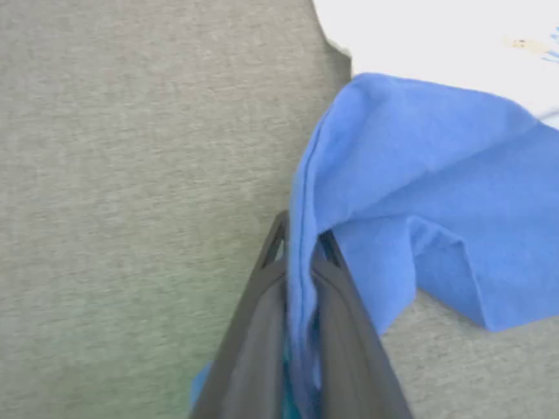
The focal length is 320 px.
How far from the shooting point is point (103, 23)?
5.57 inches

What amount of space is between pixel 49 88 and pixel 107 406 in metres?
0.129

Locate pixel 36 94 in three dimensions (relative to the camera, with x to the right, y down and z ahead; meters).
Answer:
(-0.104, -0.049, 0.134)

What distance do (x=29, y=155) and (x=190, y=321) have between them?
0.094m

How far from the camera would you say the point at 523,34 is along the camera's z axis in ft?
0.449

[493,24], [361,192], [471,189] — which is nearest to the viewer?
[361,192]

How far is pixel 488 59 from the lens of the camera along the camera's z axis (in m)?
0.132

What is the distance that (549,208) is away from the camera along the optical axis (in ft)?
0.395

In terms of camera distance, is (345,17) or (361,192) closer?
(361,192)

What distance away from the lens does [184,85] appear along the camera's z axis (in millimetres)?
134

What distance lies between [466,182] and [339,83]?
6.6cm

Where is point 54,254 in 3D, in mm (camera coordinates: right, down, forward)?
(-84, 17, 120)

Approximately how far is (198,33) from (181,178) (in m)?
0.068

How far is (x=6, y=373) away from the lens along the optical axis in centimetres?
11.2

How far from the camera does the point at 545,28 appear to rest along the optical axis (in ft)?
0.453

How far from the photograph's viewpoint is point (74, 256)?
12.0 cm

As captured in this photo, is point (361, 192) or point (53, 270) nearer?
point (361, 192)

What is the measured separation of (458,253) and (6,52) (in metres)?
0.210

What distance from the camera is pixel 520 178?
0.121m

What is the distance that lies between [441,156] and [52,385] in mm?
155

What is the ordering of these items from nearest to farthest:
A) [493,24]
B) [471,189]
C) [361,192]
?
[361,192]
[471,189]
[493,24]

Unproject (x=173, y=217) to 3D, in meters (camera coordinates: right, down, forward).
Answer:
(-0.041, 0.003, 0.123)

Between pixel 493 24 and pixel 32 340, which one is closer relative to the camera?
pixel 32 340
